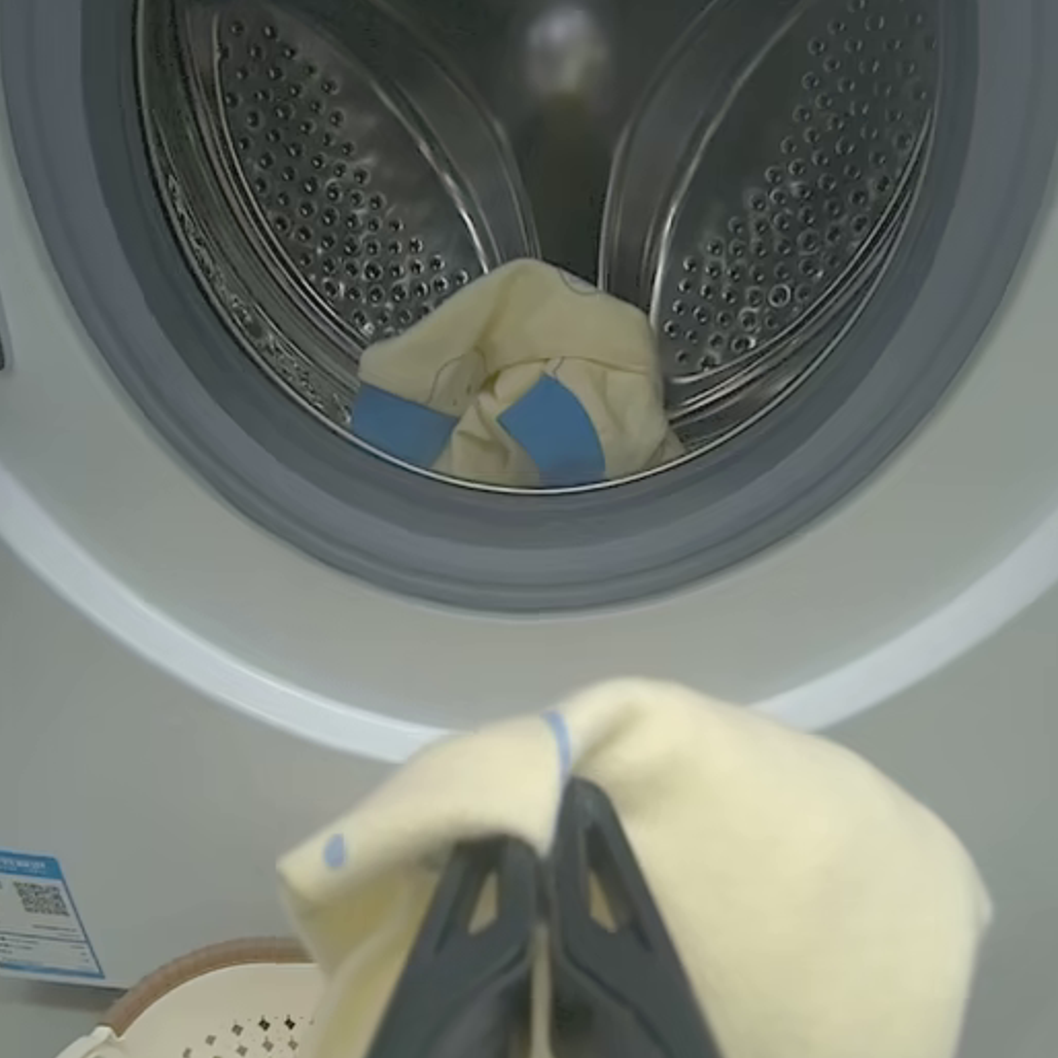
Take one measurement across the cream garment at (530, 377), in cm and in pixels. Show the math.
Actual span ≈ 14.7 cm
Edge pixels: (350, 423), (654, 347)
Apparent span = sqrt((654 - 350)^2 + (423 - 347)^2) = 313 px
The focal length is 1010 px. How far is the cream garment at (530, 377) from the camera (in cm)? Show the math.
Distance from the camera = focal length * actual span / apparent span = 1010 * 14.7 / 313 = 47.4 cm
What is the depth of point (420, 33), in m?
0.58
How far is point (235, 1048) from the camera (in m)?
0.50
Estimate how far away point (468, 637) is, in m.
0.44
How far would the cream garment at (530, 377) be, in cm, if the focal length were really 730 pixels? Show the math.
Distance from the camera = focal length * actual span / apparent span = 730 * 14.7 / 313 = 34.3 cm
